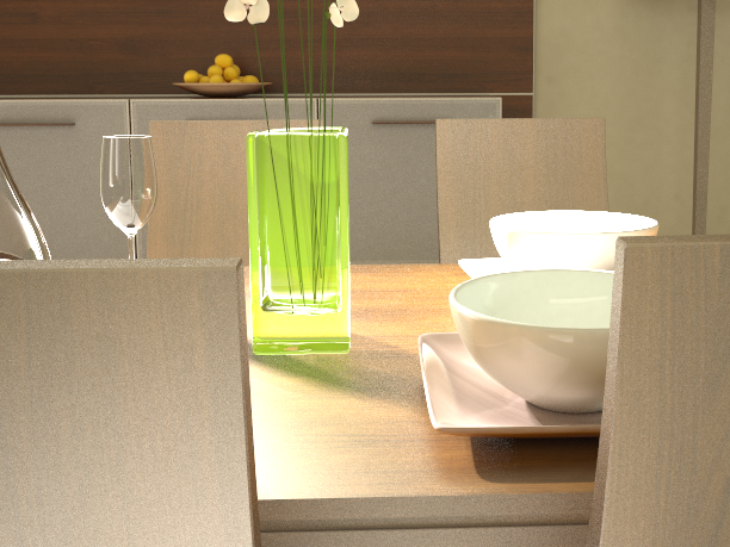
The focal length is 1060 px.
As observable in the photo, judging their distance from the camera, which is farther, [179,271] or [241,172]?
[241,172]

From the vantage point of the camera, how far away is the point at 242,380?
0.50 metres

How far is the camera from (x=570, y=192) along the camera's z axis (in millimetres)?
2157

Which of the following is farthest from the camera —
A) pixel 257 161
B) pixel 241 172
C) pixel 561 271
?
pixel 241 172

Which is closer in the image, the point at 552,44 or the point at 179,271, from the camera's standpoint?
the point at 179,271

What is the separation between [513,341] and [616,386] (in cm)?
34

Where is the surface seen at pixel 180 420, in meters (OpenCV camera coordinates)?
(-0.09, 0.07, 0.50)

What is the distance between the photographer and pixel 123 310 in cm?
48

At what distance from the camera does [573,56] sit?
384 cm

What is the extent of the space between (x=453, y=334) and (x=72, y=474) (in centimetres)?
65

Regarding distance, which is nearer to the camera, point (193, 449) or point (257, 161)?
point (193, 449)

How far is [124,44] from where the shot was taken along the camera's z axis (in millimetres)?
3812

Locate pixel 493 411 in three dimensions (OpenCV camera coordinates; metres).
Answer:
(0.12, 0.12, 0.96)

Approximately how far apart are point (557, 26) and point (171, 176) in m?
2.12

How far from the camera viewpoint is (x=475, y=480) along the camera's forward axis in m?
0.82

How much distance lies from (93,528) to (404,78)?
11.2 ft

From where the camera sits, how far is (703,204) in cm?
360

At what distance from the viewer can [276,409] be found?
1.01 meters

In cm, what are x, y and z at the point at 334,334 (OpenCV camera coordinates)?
(-3, 7, 120)

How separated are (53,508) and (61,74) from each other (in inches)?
139

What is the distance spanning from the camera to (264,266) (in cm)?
118

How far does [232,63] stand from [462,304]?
2.77 m

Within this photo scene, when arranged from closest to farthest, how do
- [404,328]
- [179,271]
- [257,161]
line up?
[179,271], [257,161], [404,328]
